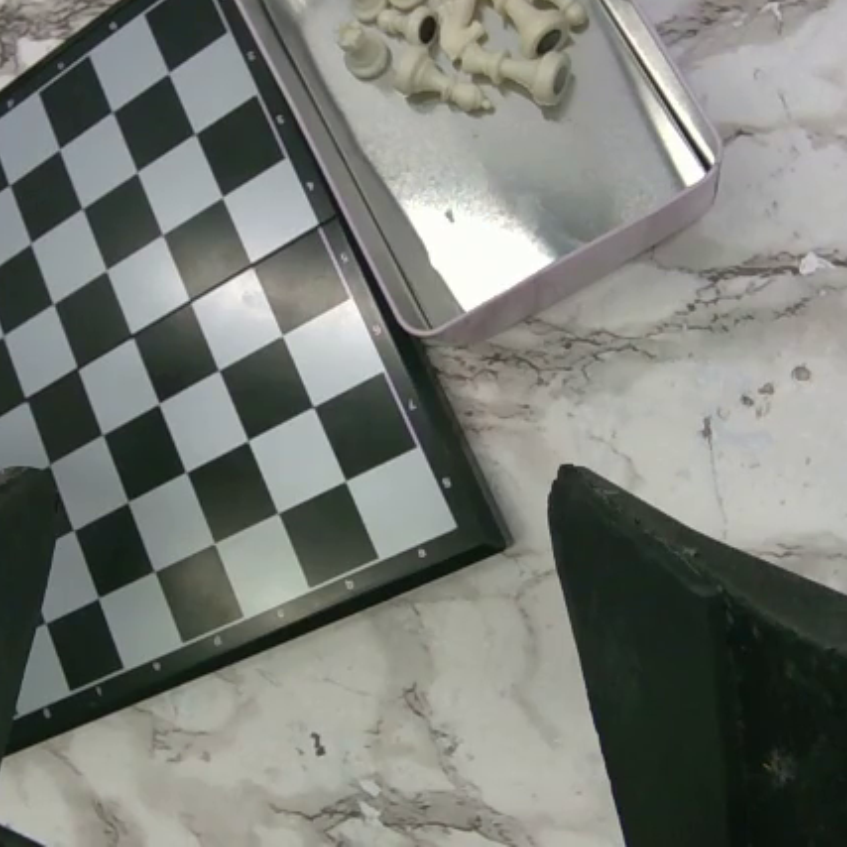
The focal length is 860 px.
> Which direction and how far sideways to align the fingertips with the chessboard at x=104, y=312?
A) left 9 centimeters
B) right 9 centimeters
A
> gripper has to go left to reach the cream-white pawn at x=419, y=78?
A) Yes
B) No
B
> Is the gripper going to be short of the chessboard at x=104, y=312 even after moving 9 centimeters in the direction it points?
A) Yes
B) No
A
